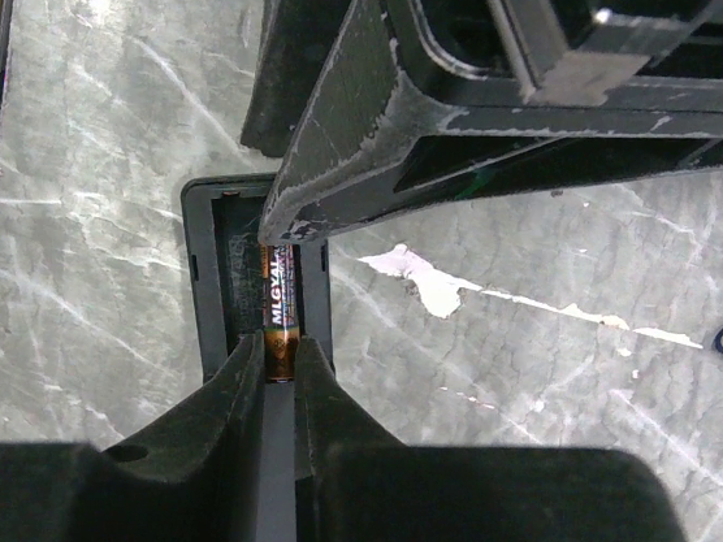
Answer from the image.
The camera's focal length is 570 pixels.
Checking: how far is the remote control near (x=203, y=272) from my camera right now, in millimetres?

That's 153 mm.

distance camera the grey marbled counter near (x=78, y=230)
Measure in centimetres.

It's about 14.7 cm away.

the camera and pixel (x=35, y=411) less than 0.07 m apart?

No.

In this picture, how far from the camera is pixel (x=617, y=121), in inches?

Looks like 2.9 in.

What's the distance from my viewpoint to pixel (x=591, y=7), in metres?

0.046 m, roughly.

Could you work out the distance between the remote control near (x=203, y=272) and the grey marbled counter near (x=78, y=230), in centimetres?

I get 3.6 cm.

